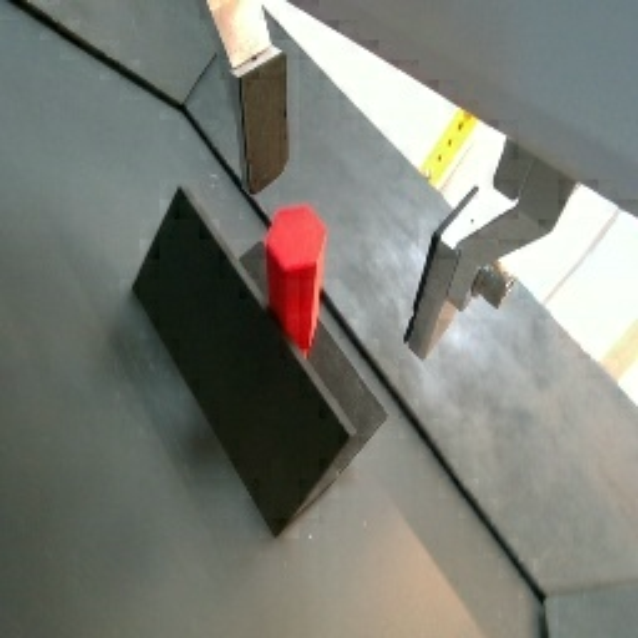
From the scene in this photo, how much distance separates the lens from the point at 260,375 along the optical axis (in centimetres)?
16.4

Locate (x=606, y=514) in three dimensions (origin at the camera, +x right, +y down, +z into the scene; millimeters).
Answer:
(263, 129, 345)

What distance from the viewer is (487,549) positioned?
1.007 feet

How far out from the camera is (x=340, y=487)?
8.60 inches

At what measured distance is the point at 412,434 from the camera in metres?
0.352

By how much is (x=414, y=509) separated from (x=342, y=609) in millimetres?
118

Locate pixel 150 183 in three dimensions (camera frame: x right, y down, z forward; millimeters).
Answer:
(-123, -79, 297)

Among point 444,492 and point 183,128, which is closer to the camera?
point 444,492

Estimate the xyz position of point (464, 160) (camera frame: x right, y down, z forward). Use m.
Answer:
(0.213, -0.168, 0.540)

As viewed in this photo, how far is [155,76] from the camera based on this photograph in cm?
44.9

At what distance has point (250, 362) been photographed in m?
0.167

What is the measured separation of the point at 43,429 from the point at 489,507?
33.7 centimetres

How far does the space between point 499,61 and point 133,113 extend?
0.371 m

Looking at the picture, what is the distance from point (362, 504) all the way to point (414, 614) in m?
0.048

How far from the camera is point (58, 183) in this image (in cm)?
21.1

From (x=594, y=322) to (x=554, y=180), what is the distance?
108.1 centimetres

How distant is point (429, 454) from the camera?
35.1cm

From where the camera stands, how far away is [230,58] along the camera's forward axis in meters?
0.176

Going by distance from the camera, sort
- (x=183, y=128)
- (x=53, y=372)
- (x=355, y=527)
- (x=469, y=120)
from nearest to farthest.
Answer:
(x=53, y=372) → (x=355, y=527) → (x=183, y=128) → (x=469, y=120)

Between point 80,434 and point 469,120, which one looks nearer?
point 80,434

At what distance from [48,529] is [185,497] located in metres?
0.046

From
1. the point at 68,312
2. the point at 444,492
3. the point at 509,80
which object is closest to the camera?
the point at 509,80

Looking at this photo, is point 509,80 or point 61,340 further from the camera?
point 61,340
